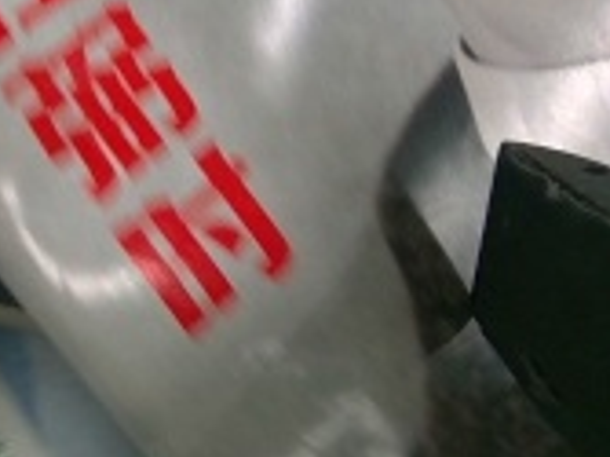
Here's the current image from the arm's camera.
the glossy cover at x=144, y=126 depth estimate: 89 mm
pixel x=560, y=155 depth estimate: 99 mm
pixel x=531, y=286 depth estimate: 95 mm
pixel x=155, y=389 depth estimate: 91 mm
pixel x=1, y=455 depth estimate: 109 mm
pixel x=261, y=82 depth estimate: 91 mm
